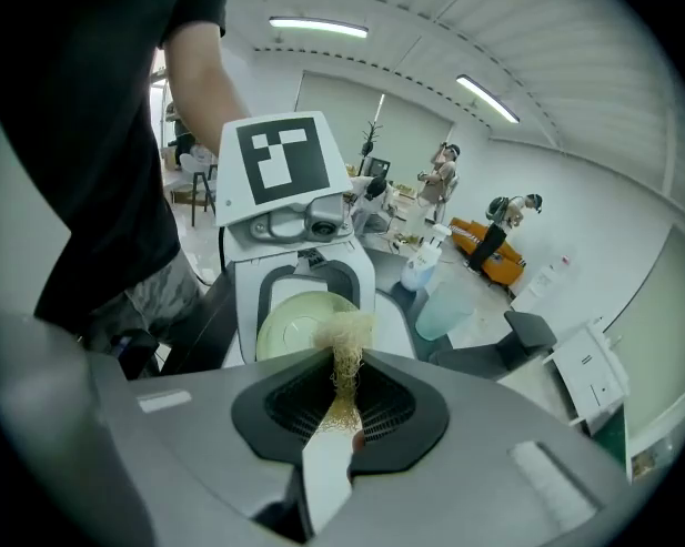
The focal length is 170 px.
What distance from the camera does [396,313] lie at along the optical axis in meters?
0.347

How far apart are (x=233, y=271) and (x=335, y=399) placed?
0.310m

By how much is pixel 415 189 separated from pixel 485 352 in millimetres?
4520

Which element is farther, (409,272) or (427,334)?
(409,272)

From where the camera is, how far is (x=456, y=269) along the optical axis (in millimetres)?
2405

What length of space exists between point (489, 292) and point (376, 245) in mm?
1941

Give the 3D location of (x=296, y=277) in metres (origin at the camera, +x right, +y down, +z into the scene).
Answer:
(-0.095, 0.010, 0.346)

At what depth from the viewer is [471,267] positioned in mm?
2467

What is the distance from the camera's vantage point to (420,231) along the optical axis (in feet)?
8.165

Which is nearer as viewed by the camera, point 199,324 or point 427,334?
point 199,324

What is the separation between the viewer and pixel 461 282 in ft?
6.908

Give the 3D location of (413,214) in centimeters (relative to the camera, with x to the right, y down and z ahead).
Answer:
(107.7, -89.0, 234.1)

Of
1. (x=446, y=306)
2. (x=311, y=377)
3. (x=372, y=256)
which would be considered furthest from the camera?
(x=372, y=256)

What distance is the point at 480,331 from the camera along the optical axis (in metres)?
1.428

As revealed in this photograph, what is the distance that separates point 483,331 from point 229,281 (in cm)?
216.2

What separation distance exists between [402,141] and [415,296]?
4.163 meters

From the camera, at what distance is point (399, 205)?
3547 mm

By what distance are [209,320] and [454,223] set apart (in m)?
4.203

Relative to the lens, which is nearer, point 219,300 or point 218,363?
point 218,363

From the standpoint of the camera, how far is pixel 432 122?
104.91 inches

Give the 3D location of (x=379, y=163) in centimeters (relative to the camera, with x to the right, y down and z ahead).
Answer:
(72.0, -218.1, 291.4)

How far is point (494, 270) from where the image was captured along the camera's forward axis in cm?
212.1

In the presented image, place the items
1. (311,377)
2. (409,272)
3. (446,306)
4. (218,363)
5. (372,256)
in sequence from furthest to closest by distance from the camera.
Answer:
1. (372,256)
2. (409,272)
3. (446,306)
4. (218,363)
5. (311,377)
